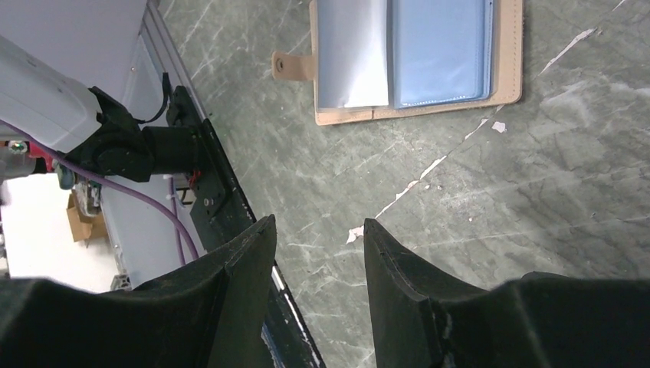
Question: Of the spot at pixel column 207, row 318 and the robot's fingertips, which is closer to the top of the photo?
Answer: the robot's fingertips

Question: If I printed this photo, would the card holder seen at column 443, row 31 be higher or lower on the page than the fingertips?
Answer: higher

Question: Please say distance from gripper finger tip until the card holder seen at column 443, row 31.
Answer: about 14.9 centimetres

